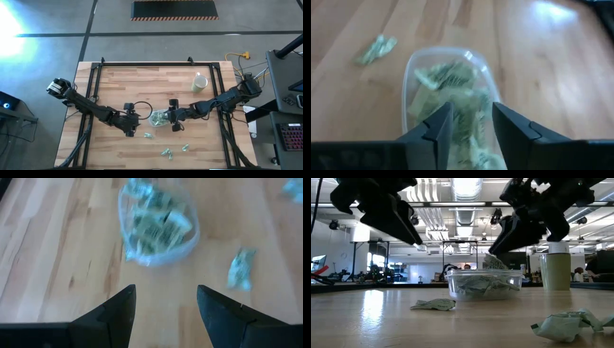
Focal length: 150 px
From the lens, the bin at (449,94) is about 14.9 cm away.
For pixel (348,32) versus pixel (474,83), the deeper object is pixel (348,32).
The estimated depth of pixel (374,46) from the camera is 20.5 cm.
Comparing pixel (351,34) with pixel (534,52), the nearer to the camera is pixel (351,34).
